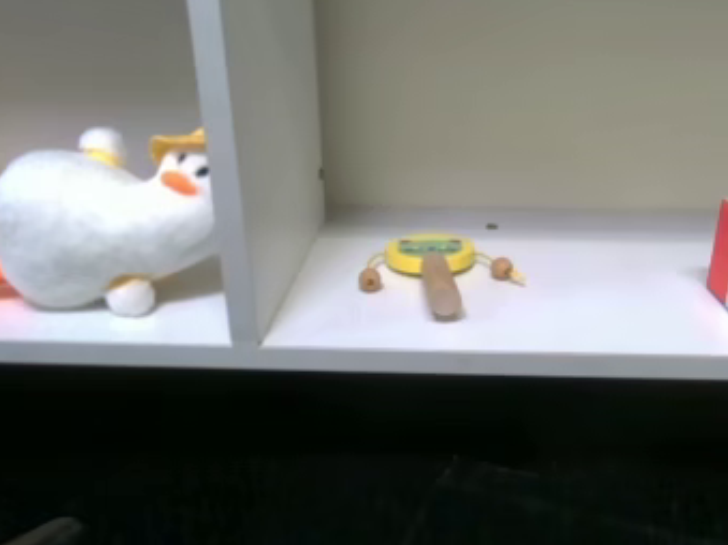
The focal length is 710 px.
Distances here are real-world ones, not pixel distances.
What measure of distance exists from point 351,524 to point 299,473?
0.051 metres

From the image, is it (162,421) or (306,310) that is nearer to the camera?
(306,310)

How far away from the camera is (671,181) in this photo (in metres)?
0.457

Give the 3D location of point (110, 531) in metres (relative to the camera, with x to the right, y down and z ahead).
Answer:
(-0.124, 0.128, 0.350)

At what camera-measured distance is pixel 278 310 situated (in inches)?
13.68

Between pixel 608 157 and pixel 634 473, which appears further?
pixel 608 157

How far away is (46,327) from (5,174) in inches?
2.93

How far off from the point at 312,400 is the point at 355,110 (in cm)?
18.8

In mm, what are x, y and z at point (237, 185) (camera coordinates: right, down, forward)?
(-50, -34, 292)

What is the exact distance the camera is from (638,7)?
42.0 cm

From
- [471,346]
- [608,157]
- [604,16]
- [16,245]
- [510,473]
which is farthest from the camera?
[608,157]

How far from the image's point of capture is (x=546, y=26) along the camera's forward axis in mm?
431

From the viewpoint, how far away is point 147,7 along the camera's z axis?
0.440m

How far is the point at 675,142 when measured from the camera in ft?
1.466

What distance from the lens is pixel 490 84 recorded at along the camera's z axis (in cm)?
44.8

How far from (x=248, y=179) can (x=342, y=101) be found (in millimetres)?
179

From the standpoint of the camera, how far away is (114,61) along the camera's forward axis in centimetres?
45.3
